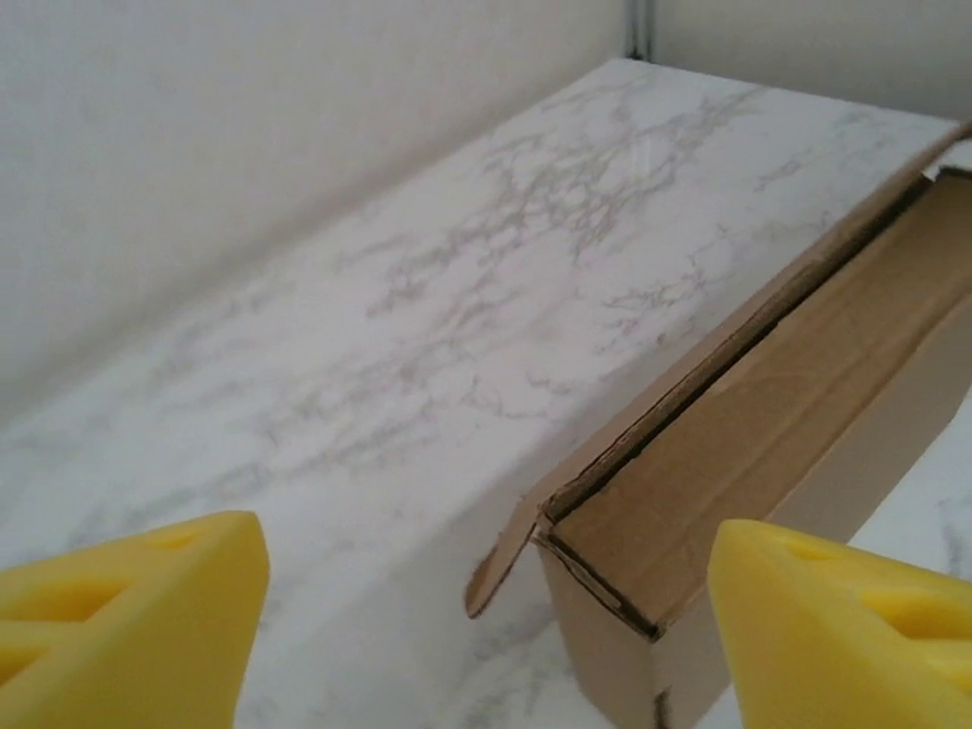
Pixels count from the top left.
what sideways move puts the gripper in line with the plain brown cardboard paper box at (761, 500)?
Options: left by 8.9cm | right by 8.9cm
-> right by 8.9cm
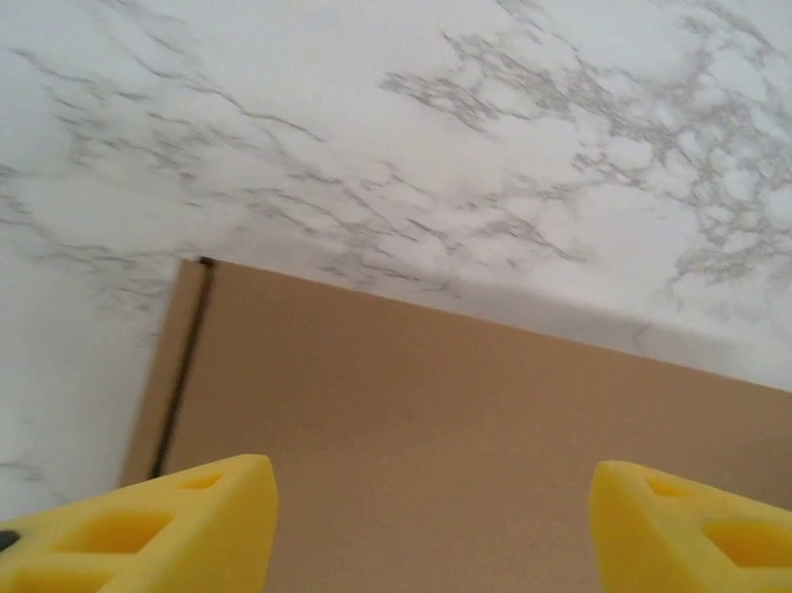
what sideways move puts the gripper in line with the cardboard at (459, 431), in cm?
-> right by 0.8cm
